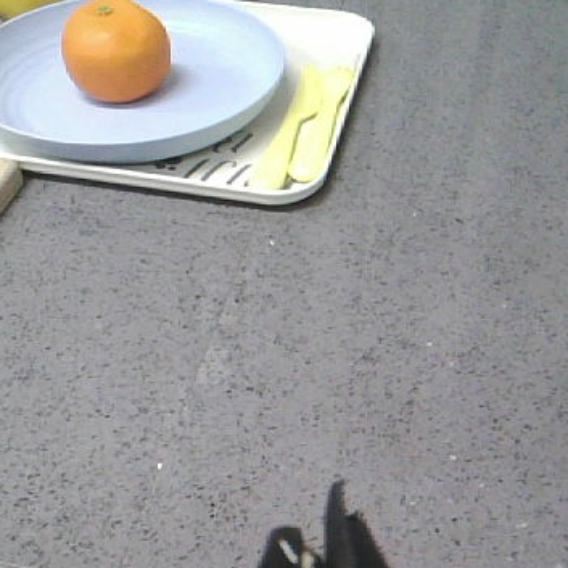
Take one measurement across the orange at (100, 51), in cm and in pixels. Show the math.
True size: about 7.1 cm
Endpoints: (63, 51), (169, 51)
Size in pixels = 169 - 63 = 106 px
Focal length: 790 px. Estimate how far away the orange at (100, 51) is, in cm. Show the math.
Depth = focal length * true size / size in pixels = 790 * 7.1 / 106 = 52.9 cm
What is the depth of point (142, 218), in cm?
48.7
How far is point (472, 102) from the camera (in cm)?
58.5
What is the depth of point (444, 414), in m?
0.382
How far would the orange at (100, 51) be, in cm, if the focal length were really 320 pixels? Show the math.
Depth = focal length * true size / size in pixels = 320 * 7.1 / 106 = 21.4 cm
